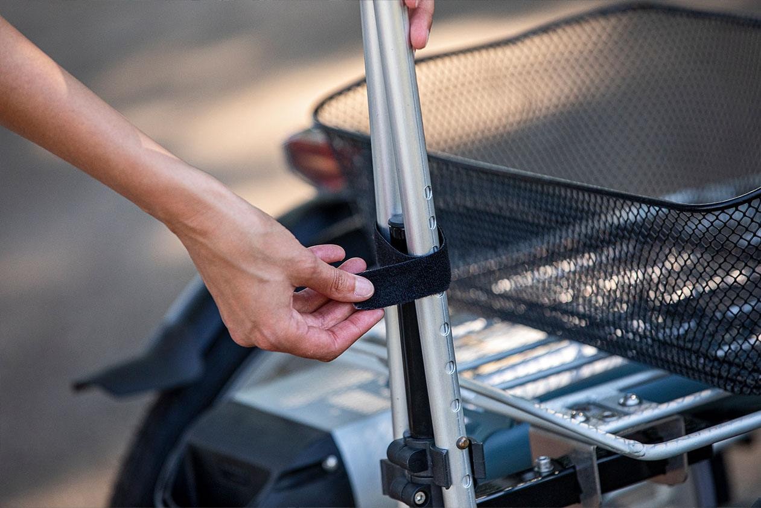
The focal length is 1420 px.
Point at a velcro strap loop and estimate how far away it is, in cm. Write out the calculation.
Location: (405, 275)
Edges: (353, 304), (448, 262)
Size in the image = sqrt((448 - 353)^2 + (304 - 262)^2) = 104 px
True size ≈ 6.5 cm
Distance = focal length * true size / size in the image = 1420 * 6.5 / 104 = 88.8 cm
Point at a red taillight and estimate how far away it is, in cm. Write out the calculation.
Location: (314, 159)
Edges: (293, 135), (340, 189)
Size in the image = sqrt((340 - 293)^2 + (189 - 135)^2) = 72 px
True size ≈ 8.1 cm
Distance = focal length * true size / size in the image = 1420 * 8.1 / 72 = 159.8 cm
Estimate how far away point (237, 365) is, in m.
1.485
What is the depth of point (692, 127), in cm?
147.1
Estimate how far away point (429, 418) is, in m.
0.954
